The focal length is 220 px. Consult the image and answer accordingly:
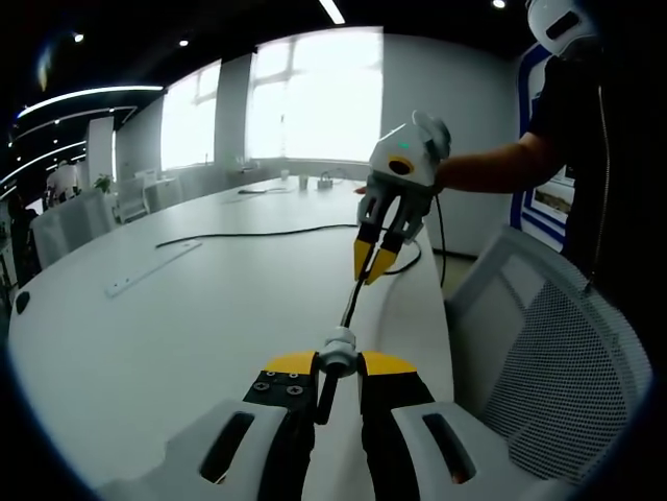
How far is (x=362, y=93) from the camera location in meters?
1.956

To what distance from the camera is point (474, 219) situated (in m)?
2.094

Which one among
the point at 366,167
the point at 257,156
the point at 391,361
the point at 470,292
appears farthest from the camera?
the point at 257,156

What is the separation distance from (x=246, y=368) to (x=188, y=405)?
0.085 meters

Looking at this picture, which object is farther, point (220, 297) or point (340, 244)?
point (340, 244)

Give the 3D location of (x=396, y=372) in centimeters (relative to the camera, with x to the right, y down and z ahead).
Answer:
(2.5, 5.1, 8.2)

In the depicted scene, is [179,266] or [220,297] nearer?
[220,297]

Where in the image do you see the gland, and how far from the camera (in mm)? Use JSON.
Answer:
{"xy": [339, 352], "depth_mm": 111}

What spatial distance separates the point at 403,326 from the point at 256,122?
306.2 cm

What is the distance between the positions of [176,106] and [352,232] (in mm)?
4558

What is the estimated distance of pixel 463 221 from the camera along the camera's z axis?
7.055 feet

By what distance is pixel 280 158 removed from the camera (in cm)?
251.3

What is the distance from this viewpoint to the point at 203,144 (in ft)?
9.113

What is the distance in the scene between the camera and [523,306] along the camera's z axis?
7.41 inches

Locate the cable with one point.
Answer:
(353, 299)

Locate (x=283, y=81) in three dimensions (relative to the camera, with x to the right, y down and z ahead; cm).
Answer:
(-67.2, -214.1, 210.4)

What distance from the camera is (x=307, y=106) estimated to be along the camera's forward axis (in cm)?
218.6

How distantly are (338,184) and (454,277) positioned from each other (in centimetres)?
141.8

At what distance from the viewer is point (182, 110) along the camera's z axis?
262.6 centimetres
